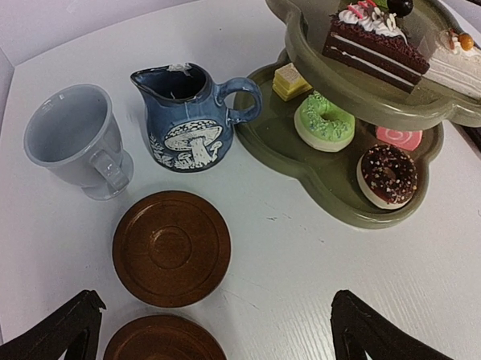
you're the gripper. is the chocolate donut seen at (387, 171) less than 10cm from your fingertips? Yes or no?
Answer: no
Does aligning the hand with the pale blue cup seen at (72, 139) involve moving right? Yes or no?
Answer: no
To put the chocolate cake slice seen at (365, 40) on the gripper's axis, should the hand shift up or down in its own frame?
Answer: up
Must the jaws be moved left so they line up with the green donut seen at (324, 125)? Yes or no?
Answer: no
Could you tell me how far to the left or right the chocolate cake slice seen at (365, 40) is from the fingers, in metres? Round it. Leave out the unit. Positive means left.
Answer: -0.09
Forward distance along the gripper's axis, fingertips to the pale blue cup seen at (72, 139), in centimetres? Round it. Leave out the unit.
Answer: 17
